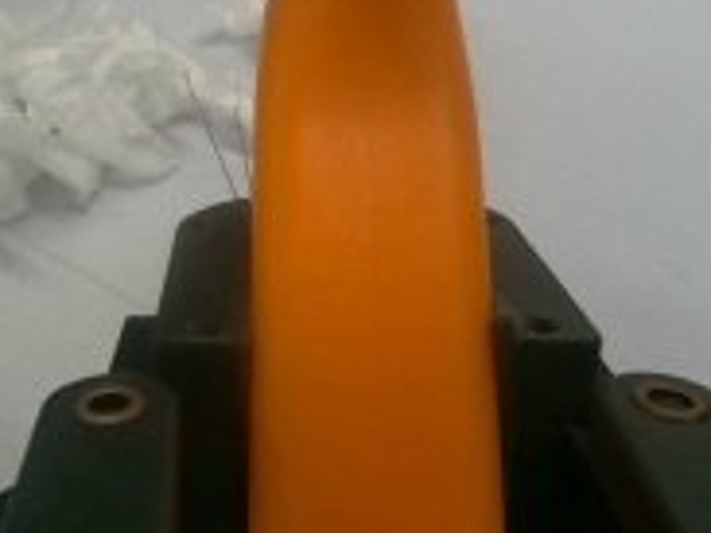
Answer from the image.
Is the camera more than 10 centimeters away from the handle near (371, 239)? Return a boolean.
False
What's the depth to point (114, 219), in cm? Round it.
27 centimeters.
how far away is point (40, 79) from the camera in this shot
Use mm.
272 millimeters.
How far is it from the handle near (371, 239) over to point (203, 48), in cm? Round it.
28 centimeters.
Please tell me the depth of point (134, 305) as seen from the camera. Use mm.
246 millimeters.
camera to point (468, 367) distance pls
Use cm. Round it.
8 centimeters.
